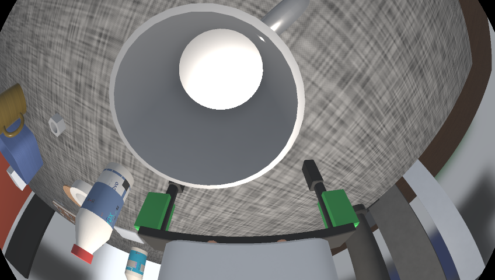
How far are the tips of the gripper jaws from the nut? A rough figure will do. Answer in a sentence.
I estimate 30 centimeters.

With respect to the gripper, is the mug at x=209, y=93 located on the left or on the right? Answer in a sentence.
Pretty sure it's left.

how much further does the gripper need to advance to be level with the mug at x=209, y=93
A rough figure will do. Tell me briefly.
About 5 centimeters.

